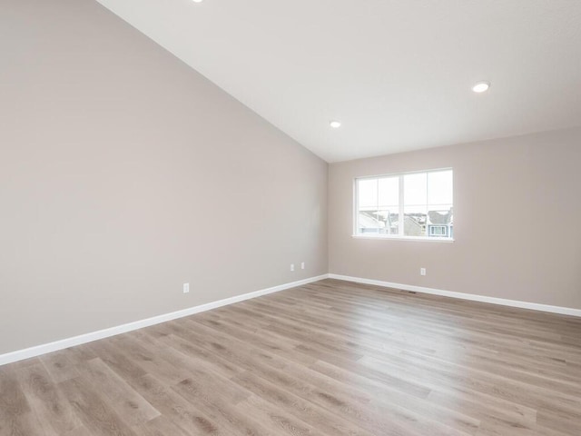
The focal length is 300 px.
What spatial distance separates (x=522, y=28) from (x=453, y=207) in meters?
2.65

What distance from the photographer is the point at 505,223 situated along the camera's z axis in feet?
13.9

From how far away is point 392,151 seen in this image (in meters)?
5.21

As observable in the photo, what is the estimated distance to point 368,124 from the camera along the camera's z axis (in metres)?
4.47

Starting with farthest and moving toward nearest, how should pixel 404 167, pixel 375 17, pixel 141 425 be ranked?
pixel 404 167
pixel 375 17
pixel 141 425

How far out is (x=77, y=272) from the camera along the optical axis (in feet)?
9.77

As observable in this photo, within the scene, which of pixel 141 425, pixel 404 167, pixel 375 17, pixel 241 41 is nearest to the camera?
pixel 141 425

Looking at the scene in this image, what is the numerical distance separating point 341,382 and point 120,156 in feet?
10.1

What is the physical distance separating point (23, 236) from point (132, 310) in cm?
125

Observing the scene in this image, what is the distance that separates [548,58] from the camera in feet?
9.13

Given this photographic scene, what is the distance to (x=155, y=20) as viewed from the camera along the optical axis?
3.21 m

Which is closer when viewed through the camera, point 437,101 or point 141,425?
point 141,425

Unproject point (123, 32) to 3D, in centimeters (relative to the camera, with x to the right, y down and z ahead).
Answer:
(-180, -200, 328)

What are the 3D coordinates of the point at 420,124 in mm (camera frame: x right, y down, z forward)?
(1820, -1300, 4254)

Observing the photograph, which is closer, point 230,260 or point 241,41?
point 241,41

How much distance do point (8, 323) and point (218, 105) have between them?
3.25m

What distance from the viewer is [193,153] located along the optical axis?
393 cm

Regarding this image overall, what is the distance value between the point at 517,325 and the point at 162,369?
372 centimetres

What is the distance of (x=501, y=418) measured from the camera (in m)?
1.84

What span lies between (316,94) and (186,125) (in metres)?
1.71

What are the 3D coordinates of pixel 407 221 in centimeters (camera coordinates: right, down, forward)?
(202, 5, 526)

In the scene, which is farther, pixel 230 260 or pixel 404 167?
pixel 404 167

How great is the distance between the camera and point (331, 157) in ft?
19.4
